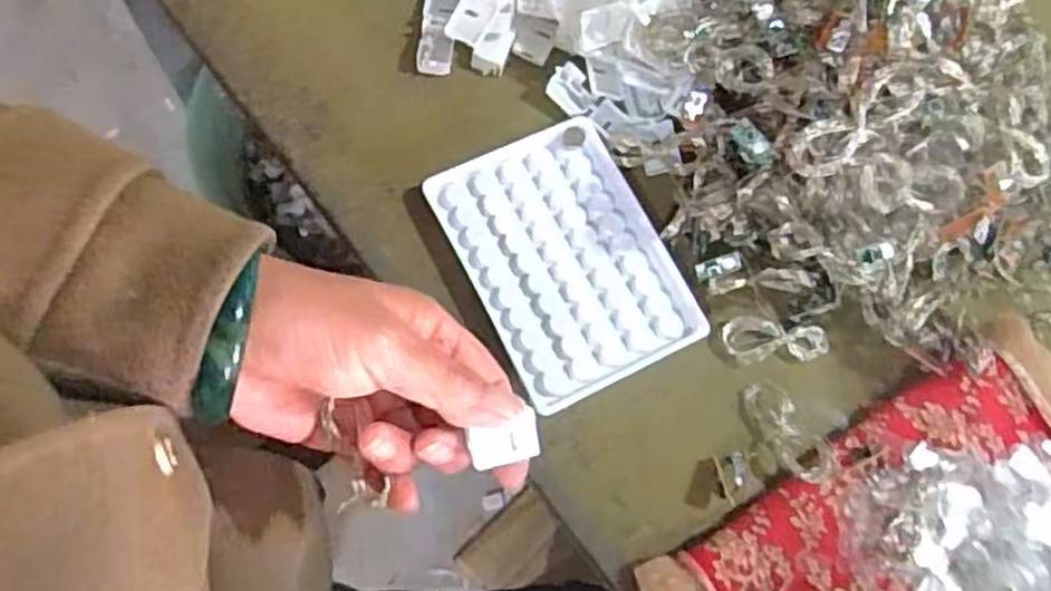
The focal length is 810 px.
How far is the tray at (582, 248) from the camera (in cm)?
39.5
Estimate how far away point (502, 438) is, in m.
0.306
